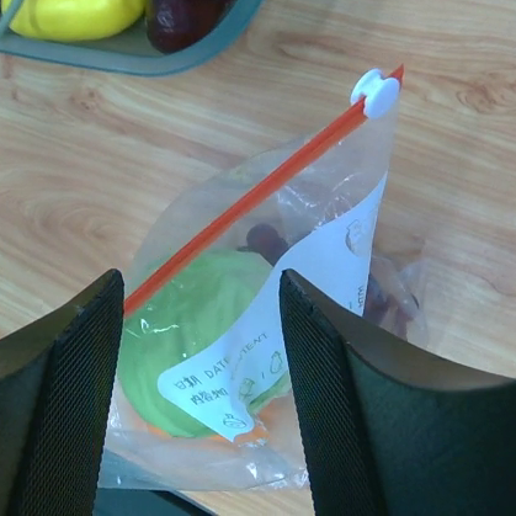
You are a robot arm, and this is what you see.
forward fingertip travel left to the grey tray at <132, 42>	25.7 cm
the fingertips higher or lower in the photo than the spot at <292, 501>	higher
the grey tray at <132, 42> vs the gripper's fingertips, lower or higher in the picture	higher
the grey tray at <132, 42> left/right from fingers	left: 5.5 cm
